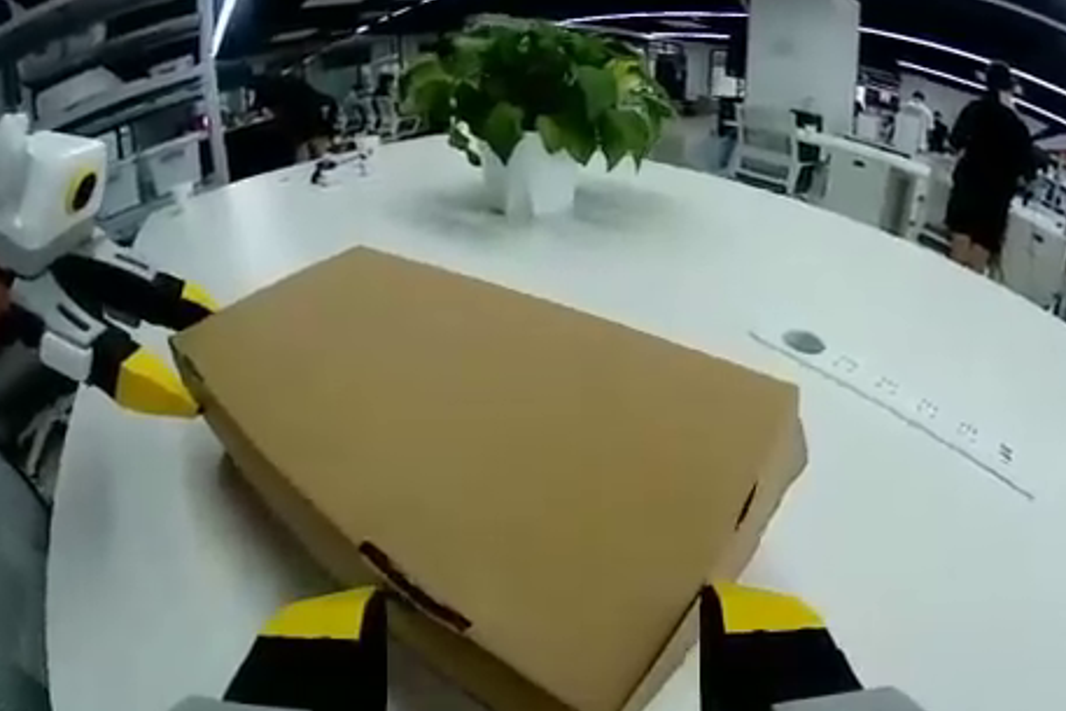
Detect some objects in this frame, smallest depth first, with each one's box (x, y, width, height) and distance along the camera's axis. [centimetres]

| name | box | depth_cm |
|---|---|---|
| green potted plant | [404, 21, 270, 196] | 55.3 |
| white chair | [730, 105, 68, 88] | 271.6 |

